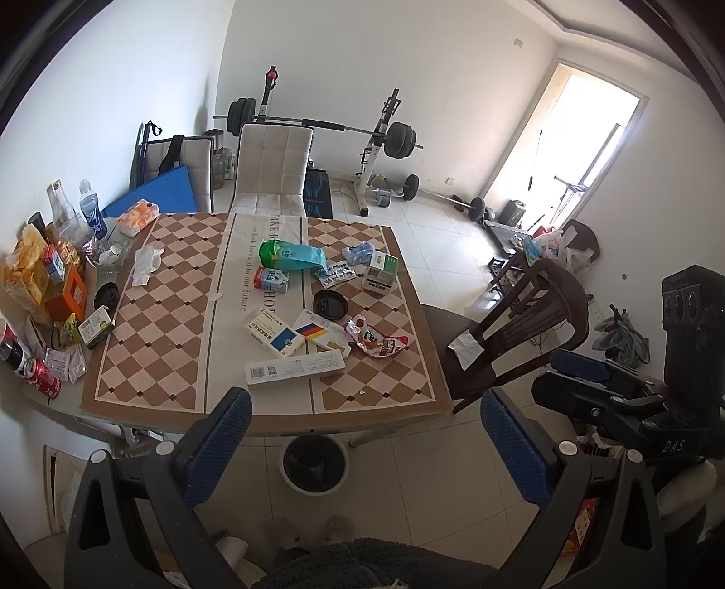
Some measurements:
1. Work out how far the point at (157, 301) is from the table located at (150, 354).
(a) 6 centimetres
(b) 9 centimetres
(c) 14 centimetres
(c) 14 centimetres
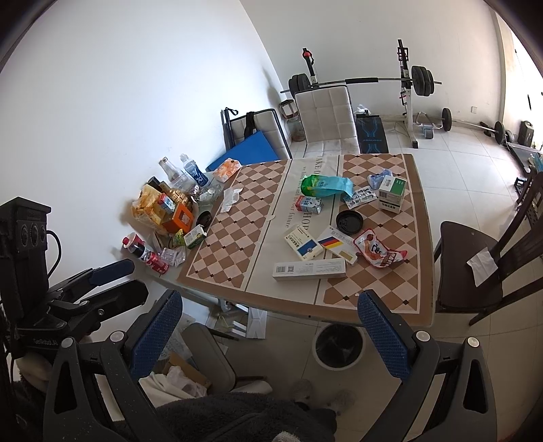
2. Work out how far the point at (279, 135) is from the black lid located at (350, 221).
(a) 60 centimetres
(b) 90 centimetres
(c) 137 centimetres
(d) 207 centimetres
(b) 90 centimetres
